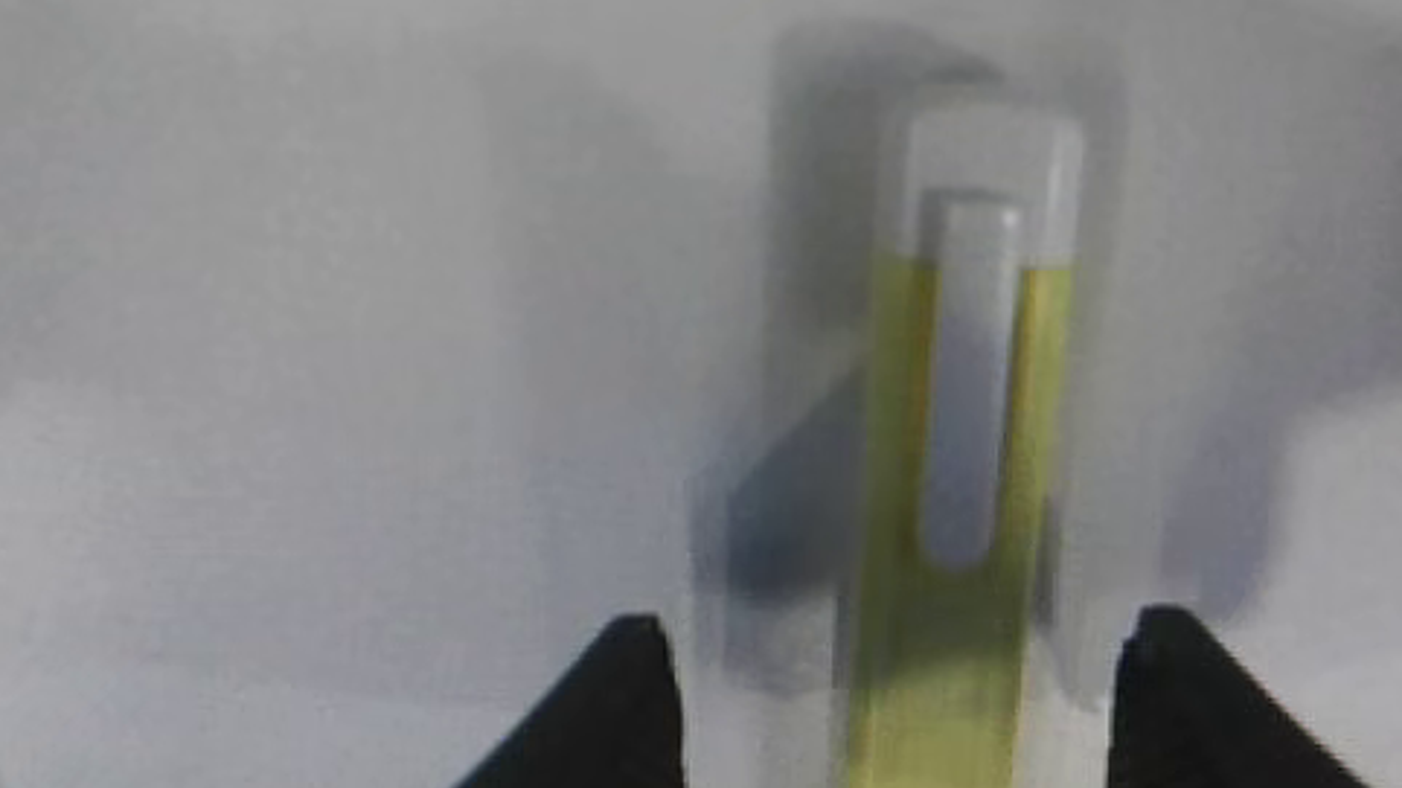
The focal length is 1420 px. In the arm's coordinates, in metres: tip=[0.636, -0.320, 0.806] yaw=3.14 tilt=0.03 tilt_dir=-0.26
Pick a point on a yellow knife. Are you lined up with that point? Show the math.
Yellow knife: at (940, 705)
Spot straight below the gripper: (887, 648)
Error right in the image ≈ 0.004 m
Error up in the image ≈ -0.006 m
Image right, in the arm's axes = (cos(yaw), sin(yaw)) = (cos(3.14), sin(3.14)) = (-1.000, 0.002)
Image up, in the arm's axes = (-sin(yaw), cos(yaw)) = (-0.002, -1.000)
Move = error right · image right + error up · image up = 0.004 · (-1.000, 0.002) + (-0.006) · (-0.002, -1.000) = (-0.004, 0.006) m
Goal = tip + move = (0.636, -0.320) + (-0.004, 0.006) = (0.632, -0.314) m
Distance to move = √((-0.004)² + 0.006²) = 0.007 m
Lined up (within 0.02 m)? 0.007 < 0.02, so yes
